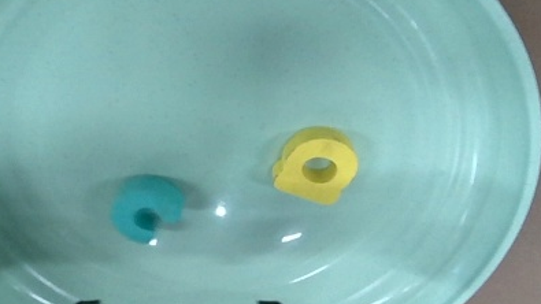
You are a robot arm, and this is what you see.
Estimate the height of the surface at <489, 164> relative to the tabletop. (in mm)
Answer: 17 mm
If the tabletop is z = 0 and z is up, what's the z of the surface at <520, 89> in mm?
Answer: 23 mm
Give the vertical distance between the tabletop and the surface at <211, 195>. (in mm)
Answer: 0 mm
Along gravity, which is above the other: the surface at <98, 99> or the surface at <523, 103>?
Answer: The surface at <523, 103>
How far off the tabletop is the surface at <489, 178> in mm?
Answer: 18 mm
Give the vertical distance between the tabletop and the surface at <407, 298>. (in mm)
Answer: 21 mm
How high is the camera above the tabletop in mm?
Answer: 150 mm
